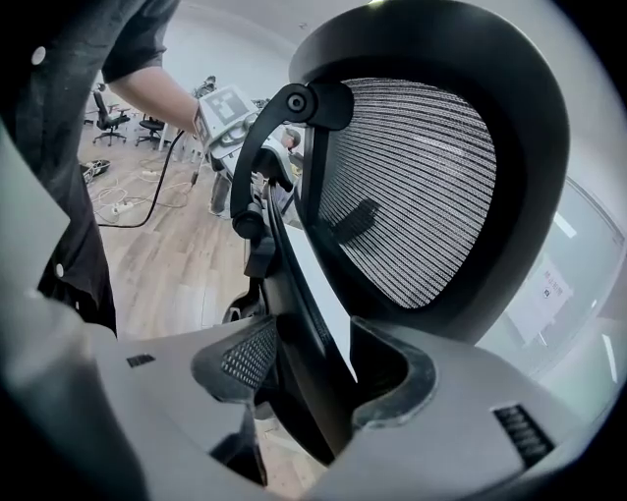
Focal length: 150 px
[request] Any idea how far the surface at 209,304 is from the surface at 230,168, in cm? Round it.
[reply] About 89 centimeters, straight-line.
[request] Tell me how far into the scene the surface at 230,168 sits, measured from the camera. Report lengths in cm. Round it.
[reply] It's 20 centimeters away.
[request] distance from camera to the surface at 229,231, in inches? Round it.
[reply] The depth is 51 inches.
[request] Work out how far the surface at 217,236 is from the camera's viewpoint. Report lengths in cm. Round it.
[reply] Looks like 117 centimeters.
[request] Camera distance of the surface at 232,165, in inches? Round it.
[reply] Around 8 inches.
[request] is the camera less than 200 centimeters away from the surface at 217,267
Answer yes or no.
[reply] Yes.
